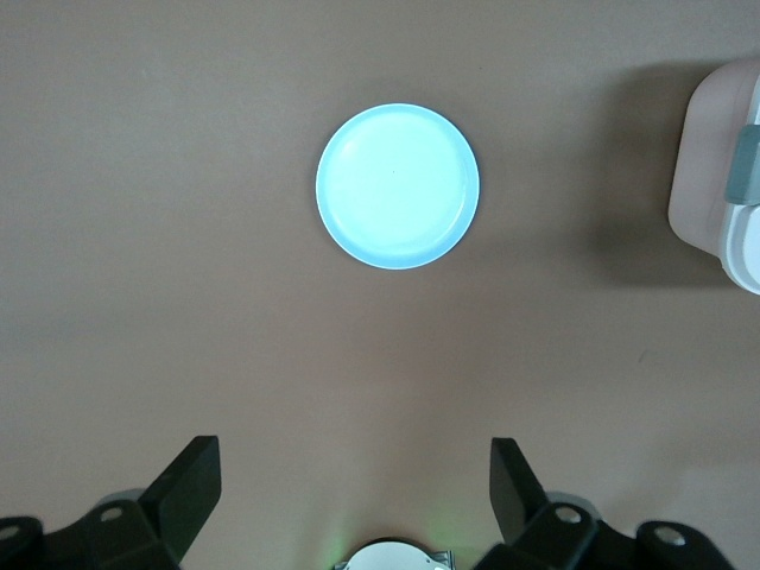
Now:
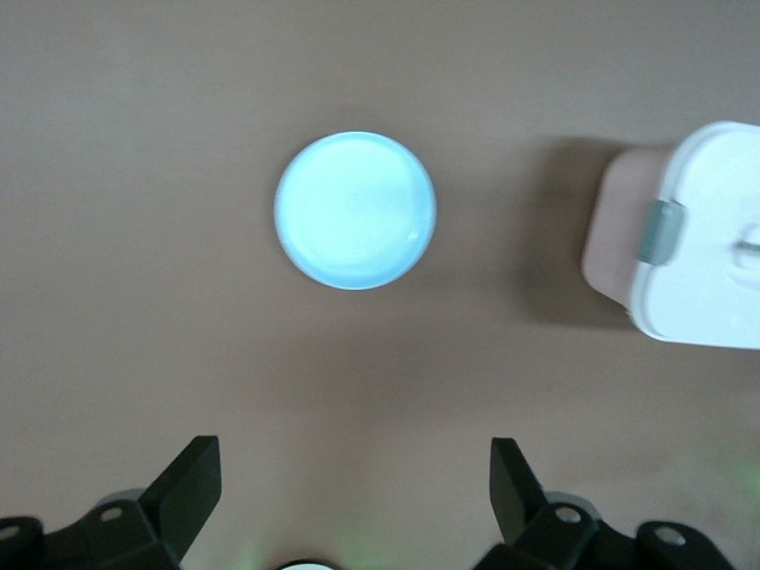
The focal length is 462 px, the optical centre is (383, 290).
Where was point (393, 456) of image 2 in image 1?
[468, 436]
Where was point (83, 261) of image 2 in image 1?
[156, 266]
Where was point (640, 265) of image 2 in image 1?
[733, 208]
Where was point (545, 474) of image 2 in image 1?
[646, 454]
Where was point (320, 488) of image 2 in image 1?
[396, 468]
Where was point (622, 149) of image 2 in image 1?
[712, 68]
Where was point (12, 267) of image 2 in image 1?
[102, 277]
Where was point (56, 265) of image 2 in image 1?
[135, 271]
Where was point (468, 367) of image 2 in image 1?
[541, 341]
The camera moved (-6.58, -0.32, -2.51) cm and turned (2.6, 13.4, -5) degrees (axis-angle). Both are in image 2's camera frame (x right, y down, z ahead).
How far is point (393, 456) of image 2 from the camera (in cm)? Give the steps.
Match in image 1: (468, 436)
Lens distortion: small
With the camera's turn undone = (468, 436) rotated by (-2.6, -13.4, 5) degrees = (346, 460)
Disparity in x = 346 - 393 = -47 px
Pixels from centre = 346 - 383 = -37 px
Depth = (focal length * move right - pixels from centre * move ahead) / disparity = (462 * (-6.58) - (-37) * (-2.51)) / (-47) = (-3039.96 - 92.87) / (-47) = -3132.83 / (-47) = 66.7 cm
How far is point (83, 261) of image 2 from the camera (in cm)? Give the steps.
Match in image 1: (156, 266)
Lens distortion: small
With the camera's turn undone = (156, 266) rotated by (-2.6, -13.4, 5) degrees = (5, 257)
Disparity in x = 5 - 83 = -78 px
Pixels from centre = 5 - 383 = -378 px
Depth = (focal length * move right - pixels from centre * move ahead) / disparity = (462 * (-6.58) - (-378) * (-2.51)) / (-78) = (-3039.96 - 948.78) / (-78) = -3988.74 / (-78) = 51.1 cm
